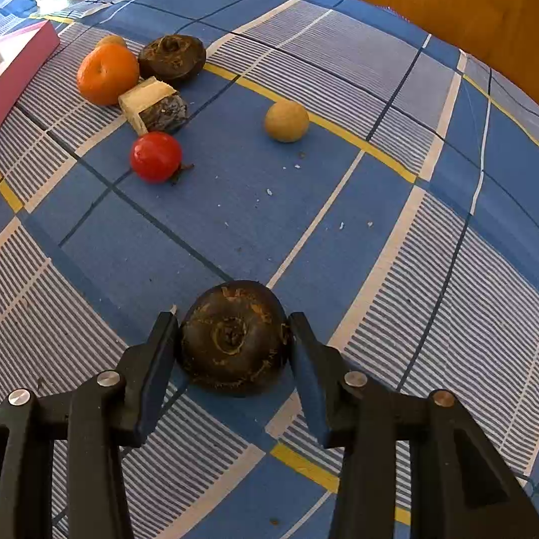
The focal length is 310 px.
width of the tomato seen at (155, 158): 2.5cm
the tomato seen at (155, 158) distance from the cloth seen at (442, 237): 15.6cm
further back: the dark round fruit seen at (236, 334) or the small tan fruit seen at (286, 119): the small tan fruit
